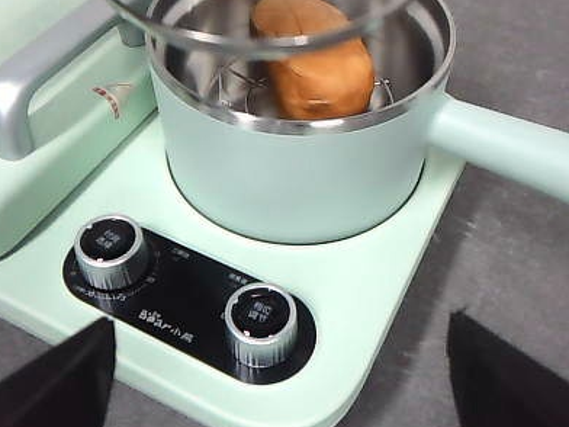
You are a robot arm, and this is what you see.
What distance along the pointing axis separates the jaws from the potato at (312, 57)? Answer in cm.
21.9cm
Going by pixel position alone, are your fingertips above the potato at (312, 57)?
No
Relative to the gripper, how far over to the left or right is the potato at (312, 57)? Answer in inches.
Right: 0.6in
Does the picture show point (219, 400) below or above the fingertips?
Below
